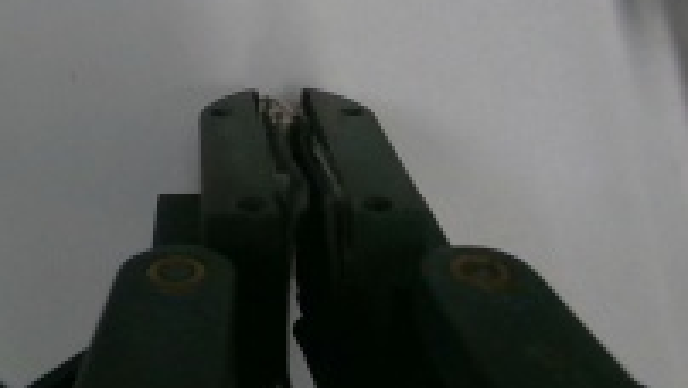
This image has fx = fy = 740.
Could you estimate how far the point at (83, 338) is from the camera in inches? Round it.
~4 in
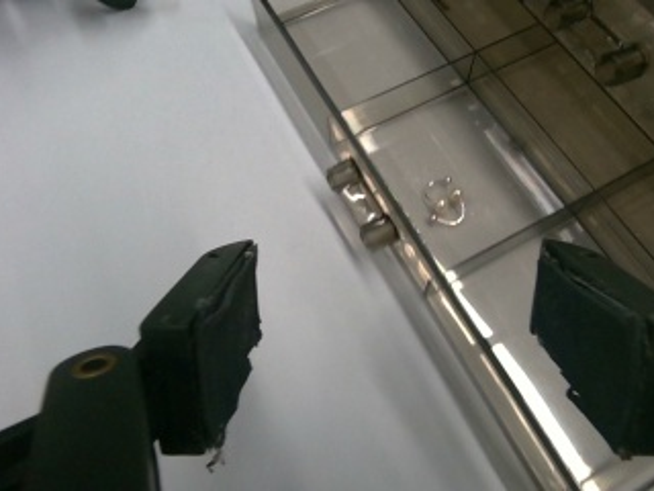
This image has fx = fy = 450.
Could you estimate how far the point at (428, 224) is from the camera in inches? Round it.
~6 in
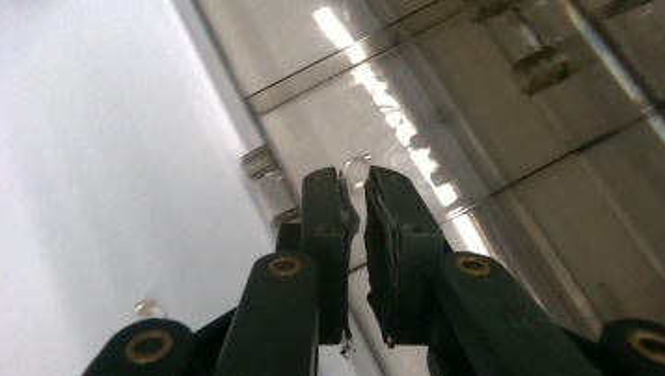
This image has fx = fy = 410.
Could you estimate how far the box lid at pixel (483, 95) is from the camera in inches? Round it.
~6 in
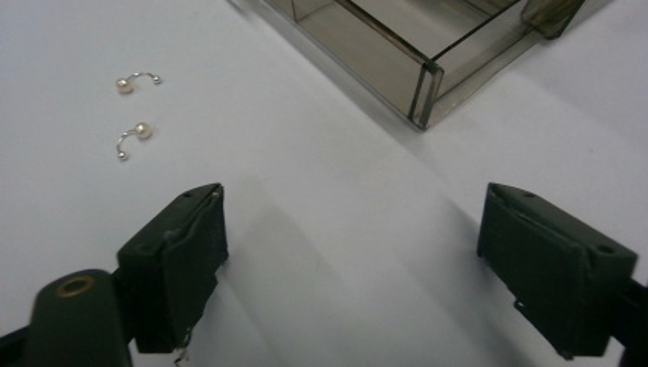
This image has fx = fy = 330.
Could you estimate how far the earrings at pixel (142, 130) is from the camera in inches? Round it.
~5 in
